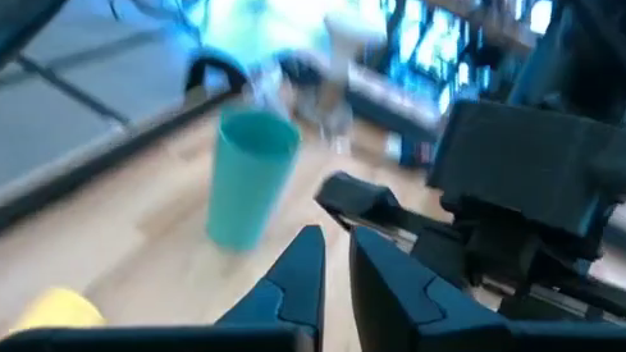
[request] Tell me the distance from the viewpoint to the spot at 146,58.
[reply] It's roughly 2.304 m from the lens.
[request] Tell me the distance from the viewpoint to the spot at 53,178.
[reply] It's roughly 0.392 m from the lens.
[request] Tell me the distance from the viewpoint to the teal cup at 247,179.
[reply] It's roughly 0.353 m from the lens.
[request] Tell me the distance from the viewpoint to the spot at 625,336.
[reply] It's roughly 0.037 m from the lens.
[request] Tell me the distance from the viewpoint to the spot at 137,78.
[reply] It's roughly 2.132 m from the lens.
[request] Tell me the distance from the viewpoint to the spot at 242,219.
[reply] It's roughly 0.386 m from the lens.
